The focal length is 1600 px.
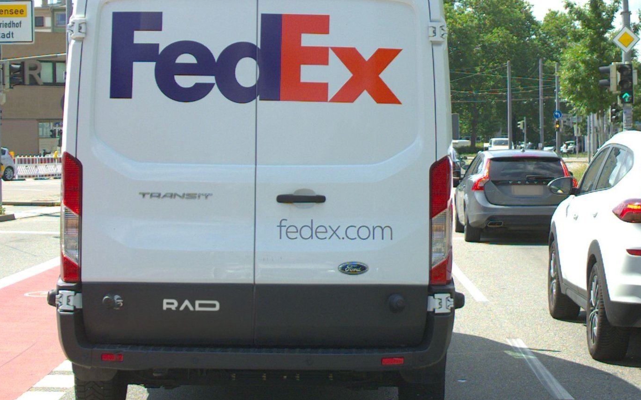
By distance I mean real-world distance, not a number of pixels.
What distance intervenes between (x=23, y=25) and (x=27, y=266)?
15.5 meters

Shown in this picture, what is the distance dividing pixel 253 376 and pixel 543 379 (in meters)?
3.51

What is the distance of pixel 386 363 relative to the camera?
7.52 meters

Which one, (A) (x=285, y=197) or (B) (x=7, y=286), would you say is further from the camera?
(B) (x=7, y=286)

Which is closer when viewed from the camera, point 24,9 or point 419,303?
point 419,303

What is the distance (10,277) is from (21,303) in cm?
268

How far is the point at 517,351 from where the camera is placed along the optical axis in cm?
1182

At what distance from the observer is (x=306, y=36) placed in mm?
7659

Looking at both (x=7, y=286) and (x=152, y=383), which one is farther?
(x=7, y=286)

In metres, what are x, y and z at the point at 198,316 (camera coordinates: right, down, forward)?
(-0.59, 0.56, 7.68)

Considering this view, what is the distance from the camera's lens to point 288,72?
299 inches

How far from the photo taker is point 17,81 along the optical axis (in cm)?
6998

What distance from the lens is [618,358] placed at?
11.1 m

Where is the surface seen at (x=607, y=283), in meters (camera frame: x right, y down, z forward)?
(1.99, 0.57, 11.10)

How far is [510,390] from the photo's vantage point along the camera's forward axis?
400 inches

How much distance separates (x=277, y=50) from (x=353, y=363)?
152cm

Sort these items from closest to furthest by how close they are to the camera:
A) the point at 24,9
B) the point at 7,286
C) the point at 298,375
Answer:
1. the point at 298,375
2. the point at 7,286
3. the point at 24,9

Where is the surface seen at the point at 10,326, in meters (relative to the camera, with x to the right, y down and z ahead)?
(-2.54, 1.03, 13.10)

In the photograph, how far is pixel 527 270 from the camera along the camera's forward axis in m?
19.3

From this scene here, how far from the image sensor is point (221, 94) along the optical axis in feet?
25.0

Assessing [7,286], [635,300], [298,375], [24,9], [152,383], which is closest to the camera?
[298,375]

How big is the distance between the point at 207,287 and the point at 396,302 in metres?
0.89

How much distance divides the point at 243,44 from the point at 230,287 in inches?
45.3
